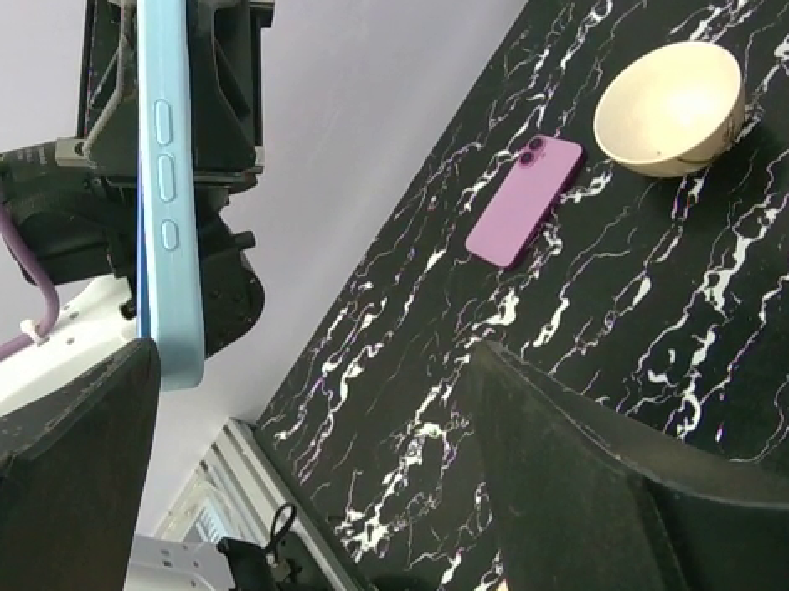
Measured in 3D, the distance from the phone case seen at x=168, y=253 to the lilac phone seen at x=543, y=169 is 598 millimetres.
Between the phone case seen at x=168, y=253 and the lilac phone seen at x=543, y=169, the object deeper in the scene is the lilac phone.
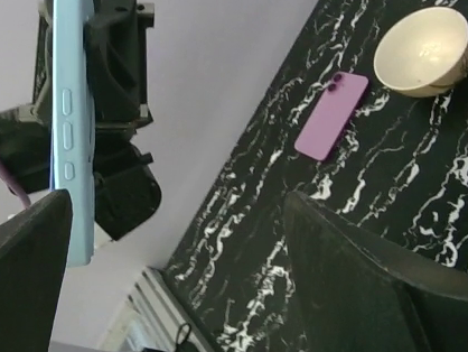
Measured in 3D, the distance from the phone case seen at x=72, y=101 to the lilac phone seen at x=338, y=101 is 593 millimetres.
Between the phone case seen at x=72, y=101 and the lilac phone seen at x=338, y=101, the object deeper in the scene is the lilac phone.
